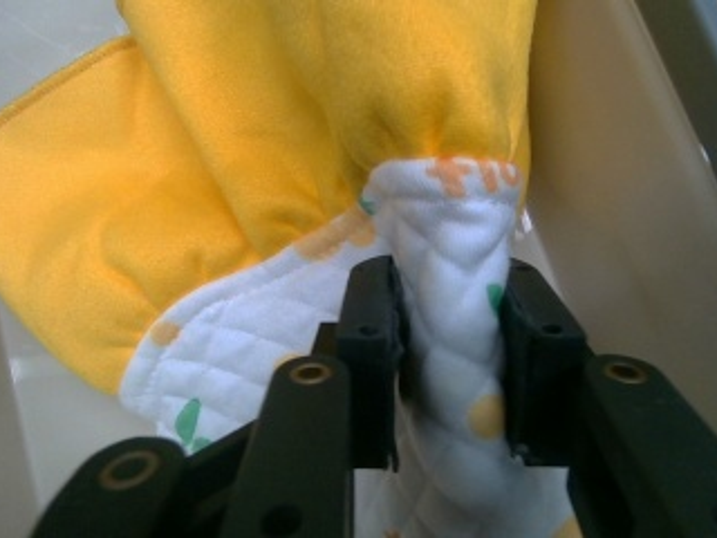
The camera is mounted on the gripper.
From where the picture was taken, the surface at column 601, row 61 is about 4 inches away.
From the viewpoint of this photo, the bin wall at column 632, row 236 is 4 inches away.
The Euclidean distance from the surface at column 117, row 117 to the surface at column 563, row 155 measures 5 inches.
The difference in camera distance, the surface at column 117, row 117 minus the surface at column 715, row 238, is 2 inches.
